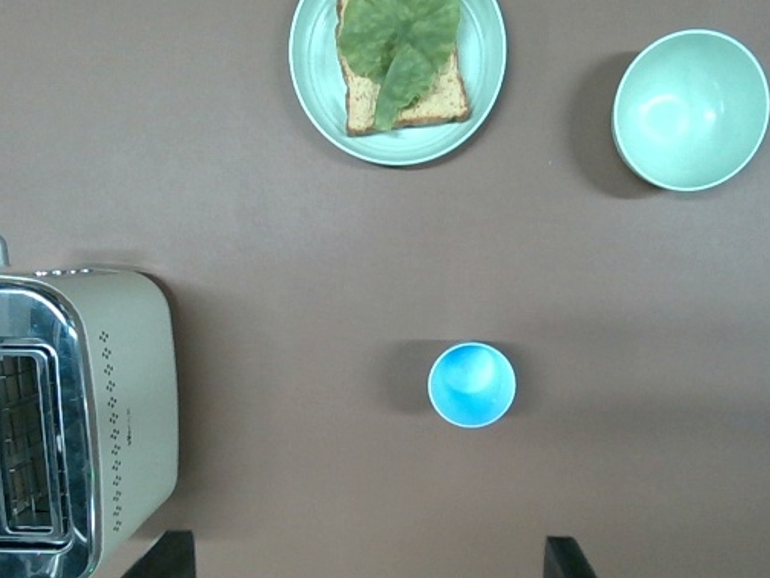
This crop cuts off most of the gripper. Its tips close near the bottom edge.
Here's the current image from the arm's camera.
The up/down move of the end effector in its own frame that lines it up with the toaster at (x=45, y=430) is 27 millimeters down.
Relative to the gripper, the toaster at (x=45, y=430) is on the left.
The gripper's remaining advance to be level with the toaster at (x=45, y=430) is 278 millimeters.
